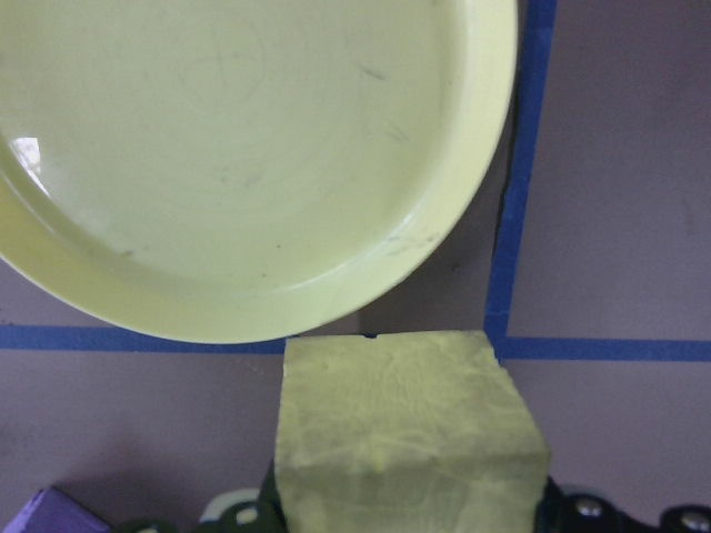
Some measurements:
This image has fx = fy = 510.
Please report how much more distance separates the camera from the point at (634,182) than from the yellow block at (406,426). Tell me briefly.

Close to 7.5 cm.

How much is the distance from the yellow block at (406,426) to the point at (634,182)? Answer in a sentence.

It comes to 13.7 cm.

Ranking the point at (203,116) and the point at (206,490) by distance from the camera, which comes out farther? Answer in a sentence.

My answer is the point at (206,490).

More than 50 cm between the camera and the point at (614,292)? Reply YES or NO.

NO

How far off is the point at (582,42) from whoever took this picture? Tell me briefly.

Close to 17.6 cm.

